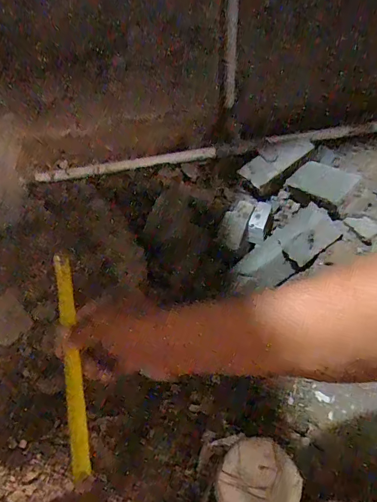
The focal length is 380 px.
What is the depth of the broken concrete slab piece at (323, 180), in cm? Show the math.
Opposite edges: (286, 184), (360, 177)
True span ≈ 16.8 cm
Span in pixels = sqrt((360 - 286)^2 + (184 - 177)^2) = 74 px
Depth = focal length * true span / span in pixels = 380 * 16.8 / 74 = 86.3 cm
